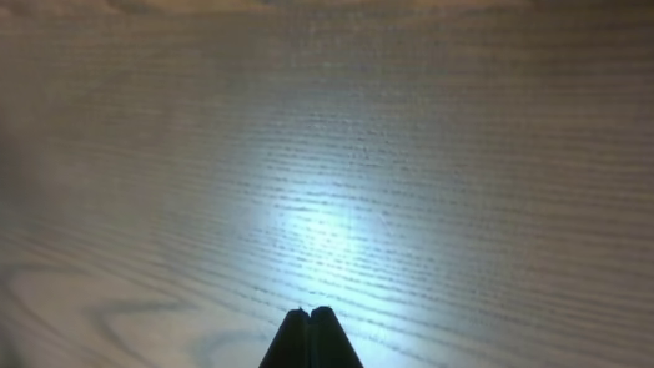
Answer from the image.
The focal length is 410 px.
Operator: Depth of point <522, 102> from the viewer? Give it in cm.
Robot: approximately 16.7 cm
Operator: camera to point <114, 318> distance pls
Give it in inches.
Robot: approximately 11.6 in
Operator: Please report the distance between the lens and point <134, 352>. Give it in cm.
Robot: approximately 30.0 cm
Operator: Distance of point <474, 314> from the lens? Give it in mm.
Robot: approximately 200 mm
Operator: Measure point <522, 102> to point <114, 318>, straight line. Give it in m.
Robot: approximately 0.304 m
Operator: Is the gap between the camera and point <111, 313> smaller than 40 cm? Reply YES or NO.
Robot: YES
